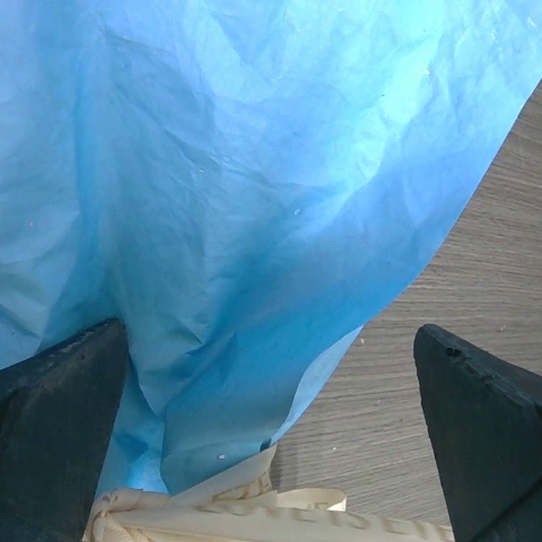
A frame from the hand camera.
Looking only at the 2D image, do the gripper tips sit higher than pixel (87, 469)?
yes
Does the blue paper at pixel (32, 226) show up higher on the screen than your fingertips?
yes
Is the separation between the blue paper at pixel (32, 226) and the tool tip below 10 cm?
yes
